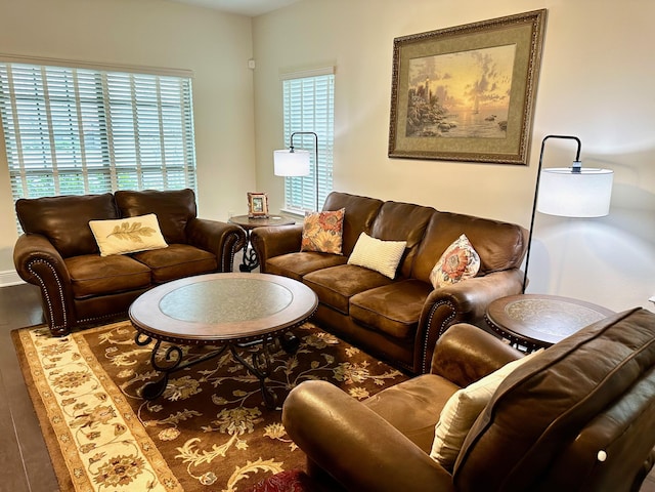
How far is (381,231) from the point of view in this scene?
11.8 ft

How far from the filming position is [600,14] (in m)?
2.57

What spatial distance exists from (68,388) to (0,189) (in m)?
2.76

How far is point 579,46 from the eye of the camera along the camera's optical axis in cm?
269

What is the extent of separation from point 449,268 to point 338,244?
4.05ft

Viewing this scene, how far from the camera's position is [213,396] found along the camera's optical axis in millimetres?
2586

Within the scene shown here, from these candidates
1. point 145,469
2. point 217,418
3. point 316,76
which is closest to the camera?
point 145,469

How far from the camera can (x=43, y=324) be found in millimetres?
3498

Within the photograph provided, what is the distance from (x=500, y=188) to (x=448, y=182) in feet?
1.52

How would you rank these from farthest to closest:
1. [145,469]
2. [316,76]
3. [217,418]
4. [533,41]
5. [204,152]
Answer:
1. [204,152]
2. [316,76]
3. [533,41]
4. [217,418]
5. [145,469]

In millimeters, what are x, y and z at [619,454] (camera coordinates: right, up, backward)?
(631, -449, -959)

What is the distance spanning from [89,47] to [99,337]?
10.0ft

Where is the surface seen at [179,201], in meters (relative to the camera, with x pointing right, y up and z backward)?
(-1.47, 0.44, -4.42)

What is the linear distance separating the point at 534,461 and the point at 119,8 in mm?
5375

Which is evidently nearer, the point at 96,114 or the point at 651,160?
the point at 651,160

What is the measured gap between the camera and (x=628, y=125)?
253cm

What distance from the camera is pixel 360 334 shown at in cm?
302

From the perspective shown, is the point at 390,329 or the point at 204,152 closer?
the point at 390,329

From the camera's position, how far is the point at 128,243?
386 cm

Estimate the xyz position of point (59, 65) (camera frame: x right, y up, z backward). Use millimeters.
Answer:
(-2651, 1790, -4402)

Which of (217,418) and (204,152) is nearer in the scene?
(217,418)

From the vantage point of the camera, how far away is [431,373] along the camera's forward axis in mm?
2018

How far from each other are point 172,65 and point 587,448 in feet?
17.6
